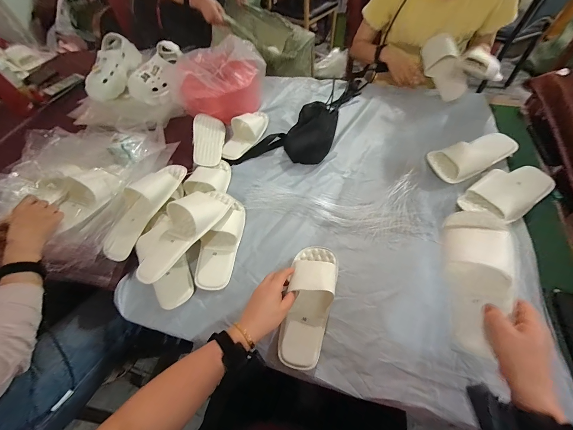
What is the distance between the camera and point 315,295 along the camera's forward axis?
51.6 cm

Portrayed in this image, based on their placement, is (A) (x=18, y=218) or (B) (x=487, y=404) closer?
(B) (x=487, y=404)

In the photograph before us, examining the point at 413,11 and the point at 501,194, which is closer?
the point at 501,194

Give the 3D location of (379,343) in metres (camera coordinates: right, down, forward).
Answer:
(0.175, 0.244, 0.466)

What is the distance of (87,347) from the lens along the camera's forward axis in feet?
1.85

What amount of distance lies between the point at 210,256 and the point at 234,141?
0.40 m

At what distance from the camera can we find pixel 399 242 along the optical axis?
0.56 metres

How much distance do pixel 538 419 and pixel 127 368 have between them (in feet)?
3.68

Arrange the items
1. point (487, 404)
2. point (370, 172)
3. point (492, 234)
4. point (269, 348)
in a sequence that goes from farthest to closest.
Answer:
1. point (370, 172)
2. point (269, 348)
3. point (492, 234)
4. point (487, 404)

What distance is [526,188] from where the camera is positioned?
607mm

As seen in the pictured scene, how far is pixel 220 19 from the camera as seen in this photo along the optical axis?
1025 millimetres

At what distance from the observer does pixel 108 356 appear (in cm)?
58.7

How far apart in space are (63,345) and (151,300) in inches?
8.64

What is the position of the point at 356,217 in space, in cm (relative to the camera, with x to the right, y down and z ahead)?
(17.4, 0.5, 61.2)

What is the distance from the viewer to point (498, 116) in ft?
2.54

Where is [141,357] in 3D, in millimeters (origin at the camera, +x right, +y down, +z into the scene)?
(-555, 545, 943)

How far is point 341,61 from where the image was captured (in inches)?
51.84

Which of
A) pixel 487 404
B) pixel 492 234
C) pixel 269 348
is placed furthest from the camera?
pixel 269 348

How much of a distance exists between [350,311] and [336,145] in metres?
0.48

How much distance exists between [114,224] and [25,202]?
16.4 centimetres

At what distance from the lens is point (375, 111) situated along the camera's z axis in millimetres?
827

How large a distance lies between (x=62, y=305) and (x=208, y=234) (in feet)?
1.38

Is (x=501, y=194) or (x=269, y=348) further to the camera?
(x=501, y=194)
